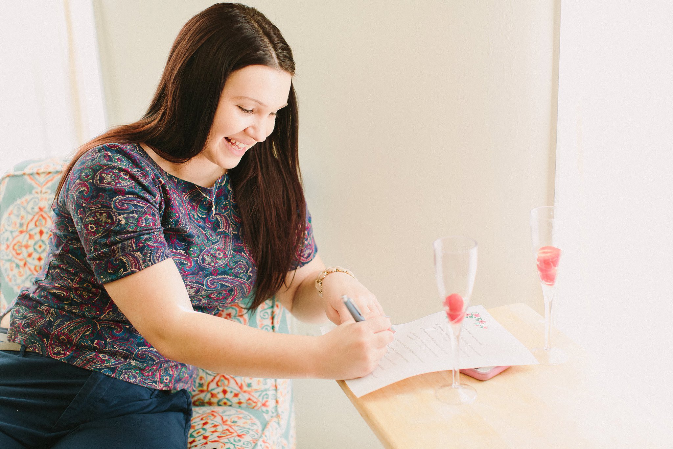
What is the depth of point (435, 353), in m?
0.902
